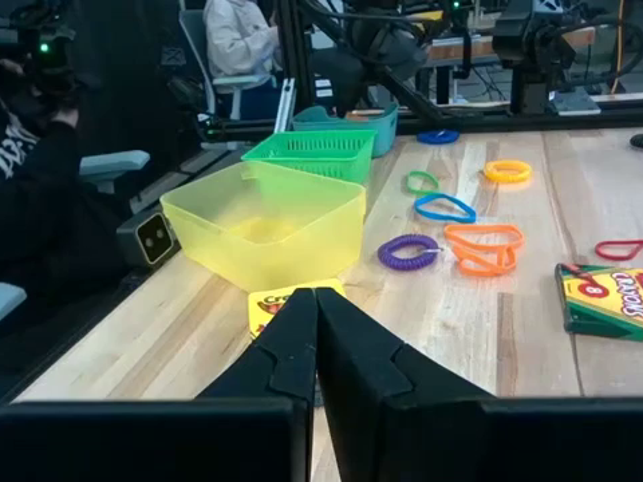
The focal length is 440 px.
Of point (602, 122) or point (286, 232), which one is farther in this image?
point (602, 122)

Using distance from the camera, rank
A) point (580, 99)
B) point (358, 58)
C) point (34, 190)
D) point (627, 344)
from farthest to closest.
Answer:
1. point (580, 99)
2. point (358, 58)
3. point (34, 190)
4. point (627, 344)

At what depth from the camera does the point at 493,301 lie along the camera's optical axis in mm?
343

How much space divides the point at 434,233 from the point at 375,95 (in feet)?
1.144

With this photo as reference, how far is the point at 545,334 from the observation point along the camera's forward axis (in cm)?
30.9

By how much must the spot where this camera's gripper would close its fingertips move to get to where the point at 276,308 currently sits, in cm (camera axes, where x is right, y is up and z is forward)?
(-3.4, -3.2, 21.1)

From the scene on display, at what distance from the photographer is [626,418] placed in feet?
0.121

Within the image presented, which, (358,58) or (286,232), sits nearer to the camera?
(286,232)

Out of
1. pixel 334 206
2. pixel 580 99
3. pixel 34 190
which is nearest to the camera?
pixel 334 206

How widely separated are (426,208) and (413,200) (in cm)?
2.7

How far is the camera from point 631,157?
0.548 meters

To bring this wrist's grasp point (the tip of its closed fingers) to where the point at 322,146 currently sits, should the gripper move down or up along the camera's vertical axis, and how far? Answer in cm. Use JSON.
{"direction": "up", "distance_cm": 15.0}

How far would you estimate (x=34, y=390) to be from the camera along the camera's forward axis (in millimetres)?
301

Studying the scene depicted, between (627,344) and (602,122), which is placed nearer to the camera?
(627,344)

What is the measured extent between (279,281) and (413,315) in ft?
0.360

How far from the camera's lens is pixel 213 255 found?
0.399m

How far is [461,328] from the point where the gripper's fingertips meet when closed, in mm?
238

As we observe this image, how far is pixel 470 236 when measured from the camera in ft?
1.408

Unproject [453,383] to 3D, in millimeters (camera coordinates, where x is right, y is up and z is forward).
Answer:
(19, -20, 64)

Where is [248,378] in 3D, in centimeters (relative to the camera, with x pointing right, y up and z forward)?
(-1.1, -2.0, 6.2)

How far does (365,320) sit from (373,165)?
0.564 meters

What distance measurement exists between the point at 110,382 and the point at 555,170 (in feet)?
1.724

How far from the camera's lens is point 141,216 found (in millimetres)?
431

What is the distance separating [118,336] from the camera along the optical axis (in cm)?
34.9

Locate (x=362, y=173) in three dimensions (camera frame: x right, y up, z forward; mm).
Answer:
(49, 83, 542)

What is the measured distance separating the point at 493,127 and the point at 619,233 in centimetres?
32.7

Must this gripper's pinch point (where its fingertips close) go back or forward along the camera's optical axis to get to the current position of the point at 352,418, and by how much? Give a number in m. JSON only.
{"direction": "back", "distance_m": 0.036}
